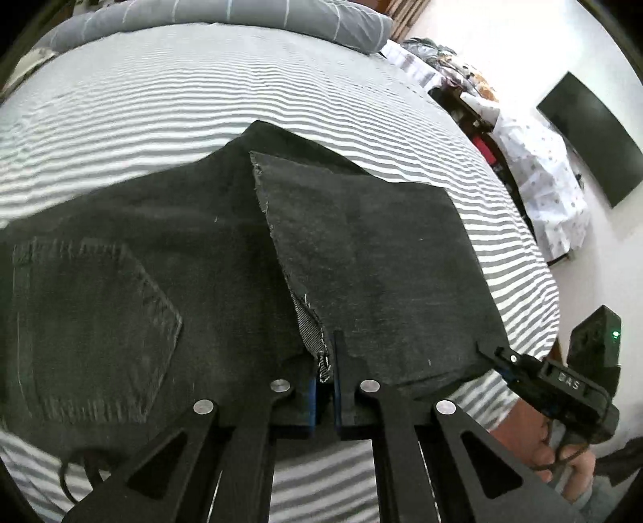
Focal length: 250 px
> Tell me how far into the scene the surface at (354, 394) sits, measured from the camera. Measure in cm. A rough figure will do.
Approximately 8 centimeters.
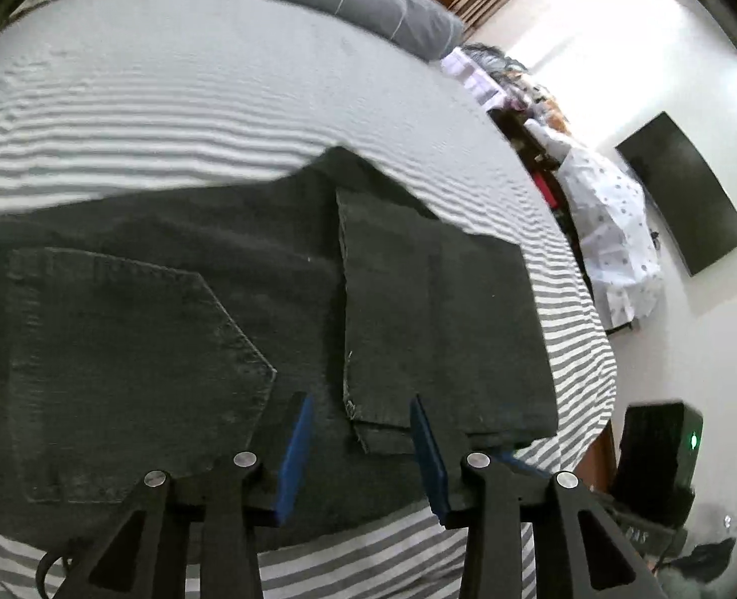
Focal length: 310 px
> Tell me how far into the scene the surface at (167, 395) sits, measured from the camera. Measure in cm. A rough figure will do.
Approximately 12 centimeters.
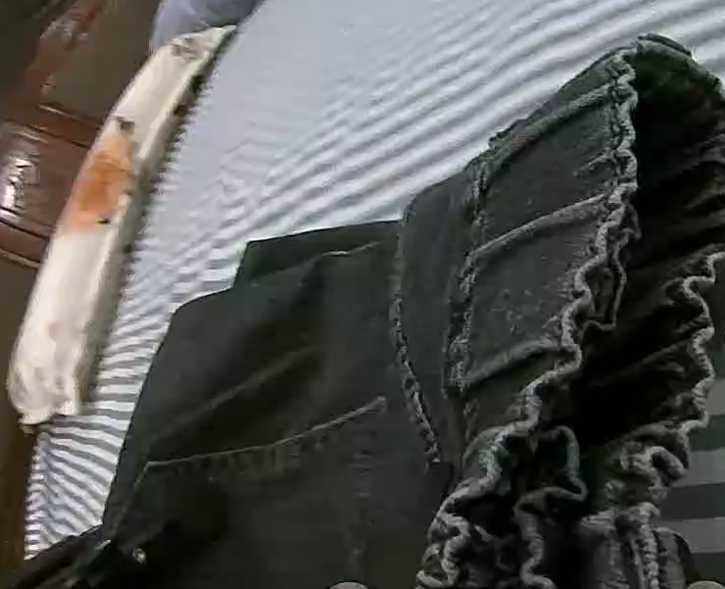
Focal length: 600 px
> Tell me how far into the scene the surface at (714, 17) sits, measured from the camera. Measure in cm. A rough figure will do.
Approximately 19 centimeters.
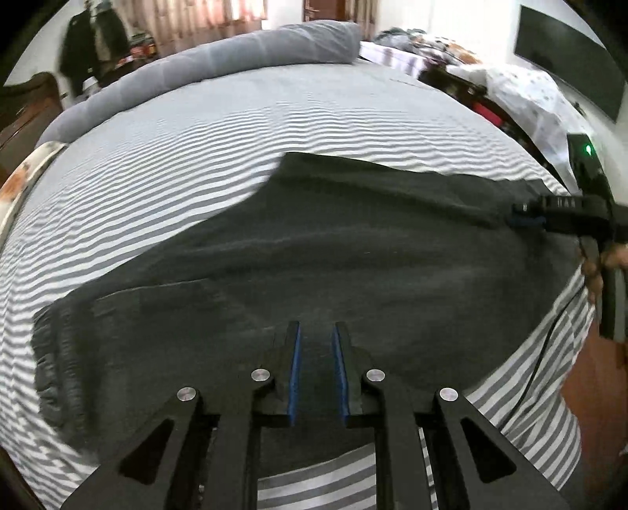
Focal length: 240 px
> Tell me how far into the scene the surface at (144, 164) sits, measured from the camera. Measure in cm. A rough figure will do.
Approximately 28 centimeters.
